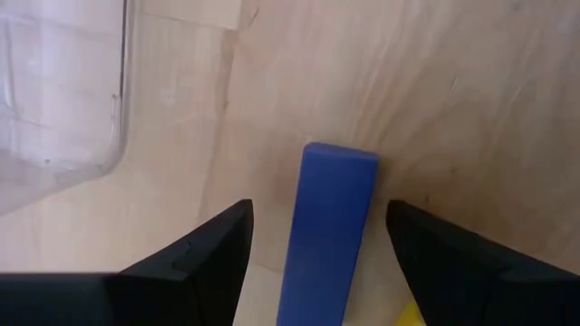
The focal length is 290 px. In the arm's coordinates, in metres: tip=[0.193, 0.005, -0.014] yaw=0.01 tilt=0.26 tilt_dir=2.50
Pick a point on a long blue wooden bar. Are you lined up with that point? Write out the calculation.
Long blue wooden bar: pixel (328, 230)
Where the gripper would land: (319, 216)
Error right in the picture ≈ 0.004 m
Error up in the picture ≈ 0.001 m
Picture right, in the arm's axes = (cos(yaw), sin(yaw)) = (cos(0.01), sin(0.01)) = (1.000, 0.010)
Picture up, in the arm's axes = (-sin(yaw), cos(yaw)) = (-0.010, 1.000)
Move = error right × picture right + error up × picture up = 0.004 × (1.000, 0.010) + 0.001 × (-0.010, 1.000) = (0.004, 0.001) m
New position = tip + move = (0.193, 0.005) + (0.004, 0.001) = (0.197, 0.006) m
Distance to move = √(0.004² + 0.001²) = 0.004 m
Lined up (within 0.02 m)? 0.004 < 0.02, so yes
